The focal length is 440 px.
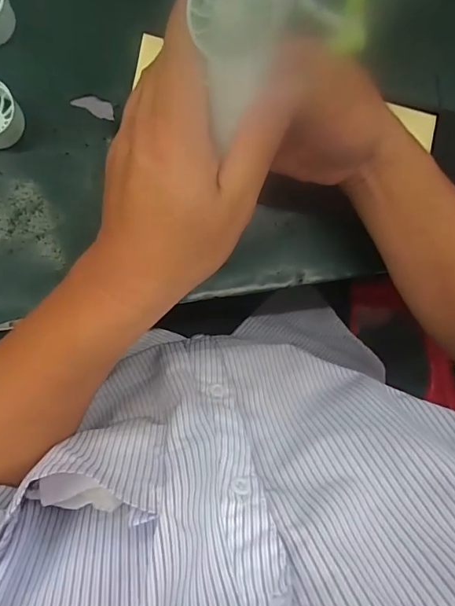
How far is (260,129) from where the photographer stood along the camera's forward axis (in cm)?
20.2

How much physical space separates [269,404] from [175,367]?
7.7 cm

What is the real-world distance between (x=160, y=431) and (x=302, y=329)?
0.970 feet

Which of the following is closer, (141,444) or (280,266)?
(141,444)

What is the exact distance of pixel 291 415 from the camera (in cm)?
31.7

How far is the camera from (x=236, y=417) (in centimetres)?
30.5

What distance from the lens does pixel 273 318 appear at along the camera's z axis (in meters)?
0.530

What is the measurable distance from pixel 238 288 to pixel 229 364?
0.063m

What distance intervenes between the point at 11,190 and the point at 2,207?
0.57 inches

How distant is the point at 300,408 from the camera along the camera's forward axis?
0.325 m

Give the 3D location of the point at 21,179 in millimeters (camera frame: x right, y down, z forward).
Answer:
(-155, -92, 320)

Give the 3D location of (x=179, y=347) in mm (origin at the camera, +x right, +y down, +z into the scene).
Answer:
(-41, 38, 376)

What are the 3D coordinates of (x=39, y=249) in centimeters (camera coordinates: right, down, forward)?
(-14.3, -4.0, 32.6)

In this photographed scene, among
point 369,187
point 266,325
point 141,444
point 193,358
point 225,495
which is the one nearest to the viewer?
point 225,495

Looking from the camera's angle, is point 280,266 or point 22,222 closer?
point 22,222

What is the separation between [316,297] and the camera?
55.4 centimetres

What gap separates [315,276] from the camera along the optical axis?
0.373 meters

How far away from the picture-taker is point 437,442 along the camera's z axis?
27.9 cm

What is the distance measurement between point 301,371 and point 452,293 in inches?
4.89

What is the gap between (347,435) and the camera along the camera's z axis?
0.299 m

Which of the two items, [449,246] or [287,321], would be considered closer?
[449,246]

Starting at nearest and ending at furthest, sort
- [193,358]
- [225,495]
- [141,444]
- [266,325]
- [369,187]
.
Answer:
[225,495] < [141,444] < [369,187] < [193,358] < [266,325]

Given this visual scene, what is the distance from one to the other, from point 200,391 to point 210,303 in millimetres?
175
